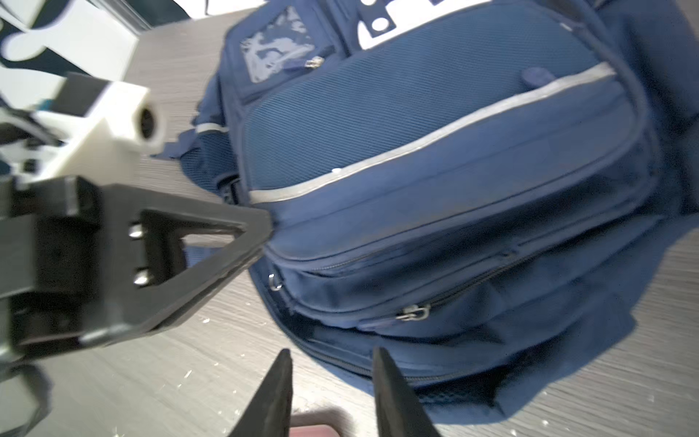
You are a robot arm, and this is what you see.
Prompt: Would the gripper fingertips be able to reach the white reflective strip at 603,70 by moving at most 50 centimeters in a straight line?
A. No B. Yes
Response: B.

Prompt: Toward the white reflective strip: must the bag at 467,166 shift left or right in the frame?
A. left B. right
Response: B.

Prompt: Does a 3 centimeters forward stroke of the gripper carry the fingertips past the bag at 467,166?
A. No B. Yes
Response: A.

